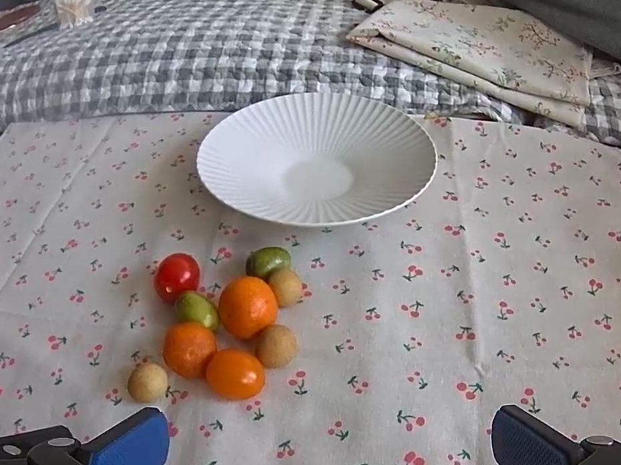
Prompt: how far apart the orange tomato near (232,373) and the red tomato near (177,274)
Measure in millimeters.
Response: 95

Prompt: Please tell me the depth of the red tomato near (177,274) as seen from the camera. Measure in millimeters.
Response: 352

Prompt: What distance separates the white ribbed plate near (306,160) from the green tomato near (269,259) (millimeters)?
Response: 154

Prompt: How much is the width of the orange tomato near (232,373) (millimeters)?
Response: 38

Prompt: closer one? the green tomato near (269,259) / the white ribbed plate
Response: green tomato

